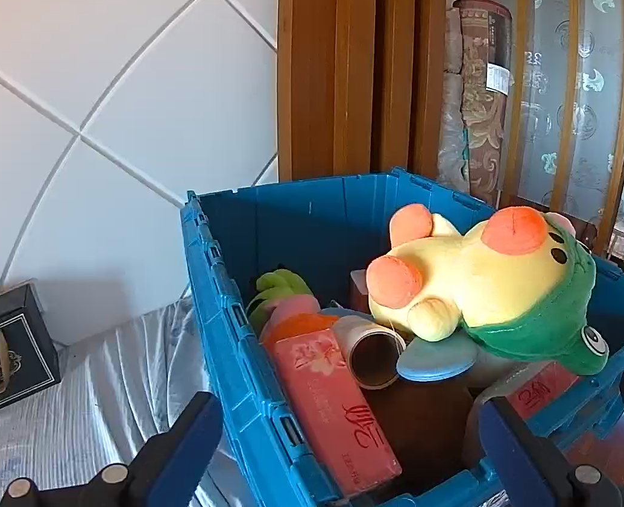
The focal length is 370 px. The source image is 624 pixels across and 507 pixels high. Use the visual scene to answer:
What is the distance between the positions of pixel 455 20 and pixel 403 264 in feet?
3.652

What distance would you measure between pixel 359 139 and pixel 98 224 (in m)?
0.604

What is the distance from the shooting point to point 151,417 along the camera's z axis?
513 millimetres

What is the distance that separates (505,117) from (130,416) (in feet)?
4.659

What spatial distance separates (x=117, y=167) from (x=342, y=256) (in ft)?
1.626

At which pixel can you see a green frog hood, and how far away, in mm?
[549,331], 189 mm

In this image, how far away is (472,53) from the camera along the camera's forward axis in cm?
98.6

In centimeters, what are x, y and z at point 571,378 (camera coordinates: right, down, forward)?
(20.3, 9.4, 22.7)

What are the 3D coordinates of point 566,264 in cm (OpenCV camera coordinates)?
(15.9, 0.3, 19.4)

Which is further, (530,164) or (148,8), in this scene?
(530,164)

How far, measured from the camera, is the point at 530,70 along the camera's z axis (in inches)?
43.24

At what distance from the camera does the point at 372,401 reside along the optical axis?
25.9 cm

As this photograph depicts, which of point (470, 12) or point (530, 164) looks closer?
point (470, 12)

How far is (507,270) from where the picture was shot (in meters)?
0.208

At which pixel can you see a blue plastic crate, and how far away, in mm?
[283, 433], 159 mm

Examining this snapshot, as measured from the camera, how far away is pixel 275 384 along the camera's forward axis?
0.621 ft

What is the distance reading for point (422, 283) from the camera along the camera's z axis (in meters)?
0.244

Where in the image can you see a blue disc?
[437,363]

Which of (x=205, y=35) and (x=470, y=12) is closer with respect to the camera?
(x=205, y=35)

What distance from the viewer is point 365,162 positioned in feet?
2.864

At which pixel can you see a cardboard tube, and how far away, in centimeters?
(377, 357), 26.1 centimeters

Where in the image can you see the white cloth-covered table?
(18, 463)
